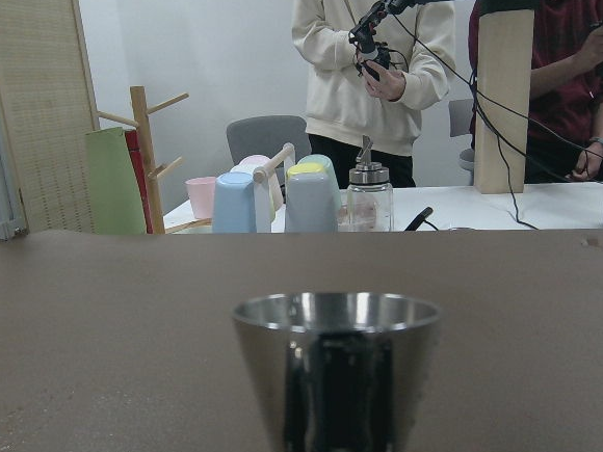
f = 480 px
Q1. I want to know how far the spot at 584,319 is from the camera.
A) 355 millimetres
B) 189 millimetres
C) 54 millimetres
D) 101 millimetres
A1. A

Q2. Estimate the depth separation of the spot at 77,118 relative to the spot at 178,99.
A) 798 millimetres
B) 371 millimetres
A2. A

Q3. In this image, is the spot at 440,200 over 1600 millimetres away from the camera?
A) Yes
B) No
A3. B

